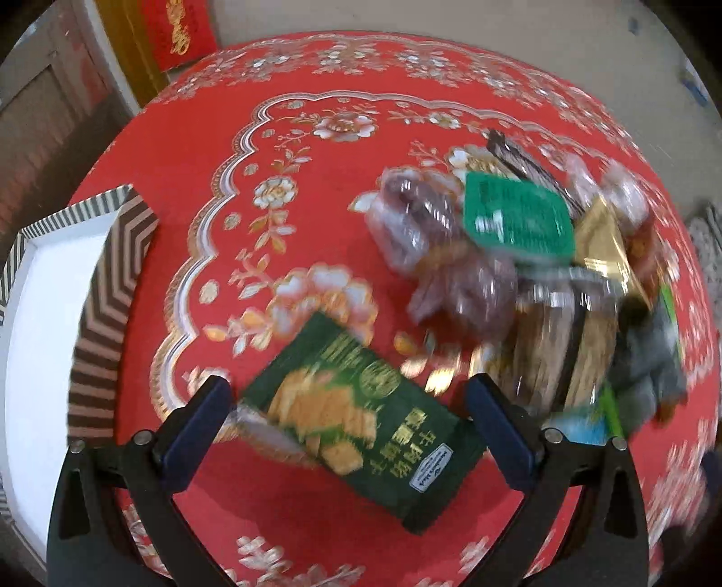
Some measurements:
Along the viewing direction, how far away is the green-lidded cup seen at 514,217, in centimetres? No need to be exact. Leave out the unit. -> 10
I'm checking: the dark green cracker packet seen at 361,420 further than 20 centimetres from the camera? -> no
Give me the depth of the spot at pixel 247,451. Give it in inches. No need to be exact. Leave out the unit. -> 4
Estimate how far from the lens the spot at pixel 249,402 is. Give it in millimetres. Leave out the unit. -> 108
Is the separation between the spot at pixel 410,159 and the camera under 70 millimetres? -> no
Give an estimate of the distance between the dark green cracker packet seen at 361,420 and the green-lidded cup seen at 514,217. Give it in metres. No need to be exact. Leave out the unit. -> 0.10
